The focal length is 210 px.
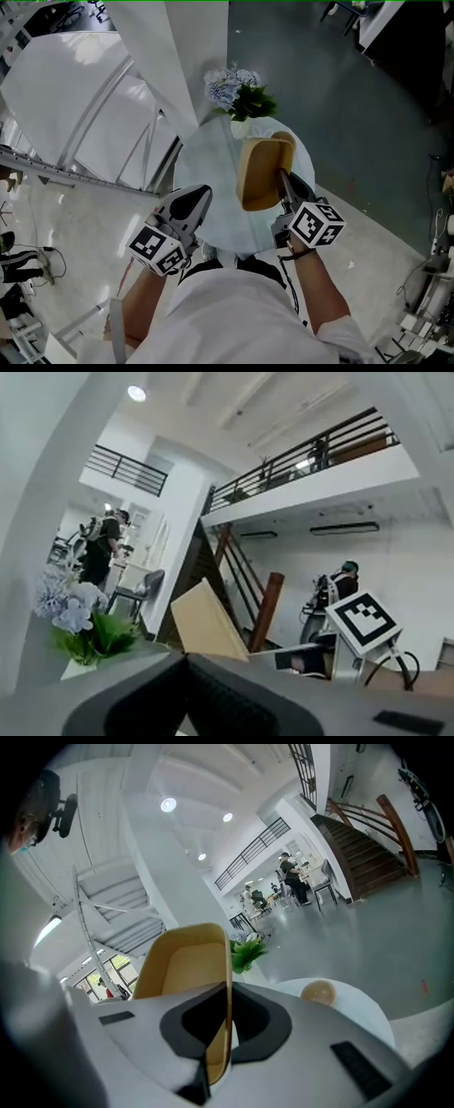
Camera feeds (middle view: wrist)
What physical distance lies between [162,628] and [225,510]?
11.771 feet

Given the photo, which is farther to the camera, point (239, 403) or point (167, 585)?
point (239, 403)

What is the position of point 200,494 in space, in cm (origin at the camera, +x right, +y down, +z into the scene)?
(-29.9, -71.9, 247.7)

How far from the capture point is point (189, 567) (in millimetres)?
2432

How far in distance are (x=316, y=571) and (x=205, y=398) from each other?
516.2cm

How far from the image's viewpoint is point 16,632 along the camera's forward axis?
308 millimetres

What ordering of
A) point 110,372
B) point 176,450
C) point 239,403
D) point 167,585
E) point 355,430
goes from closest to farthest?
1. point 110,372
2. point 167,585
3. point 355,430
4. point 239,403
5. point 176,450

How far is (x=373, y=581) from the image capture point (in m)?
3.034

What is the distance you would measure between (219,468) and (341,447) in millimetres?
3724

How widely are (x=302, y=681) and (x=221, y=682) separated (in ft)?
0.103

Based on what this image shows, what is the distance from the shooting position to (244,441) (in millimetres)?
6052

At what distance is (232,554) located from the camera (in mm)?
4410

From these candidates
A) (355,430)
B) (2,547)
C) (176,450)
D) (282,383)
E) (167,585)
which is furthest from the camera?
(176,450)

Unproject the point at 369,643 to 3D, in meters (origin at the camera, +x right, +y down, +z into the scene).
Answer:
(0.146, 0.088, 0.193)

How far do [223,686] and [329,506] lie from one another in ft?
12.205

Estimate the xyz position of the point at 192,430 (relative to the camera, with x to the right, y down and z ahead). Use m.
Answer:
(-0.872, -3.494, 5.444)

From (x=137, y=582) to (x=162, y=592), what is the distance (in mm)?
552

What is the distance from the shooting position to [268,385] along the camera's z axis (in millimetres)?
4224

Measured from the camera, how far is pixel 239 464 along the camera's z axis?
19.795ft

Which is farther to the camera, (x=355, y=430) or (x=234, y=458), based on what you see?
(x=234, y=458)

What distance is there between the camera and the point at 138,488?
5.187 metres

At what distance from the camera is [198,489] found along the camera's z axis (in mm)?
2483
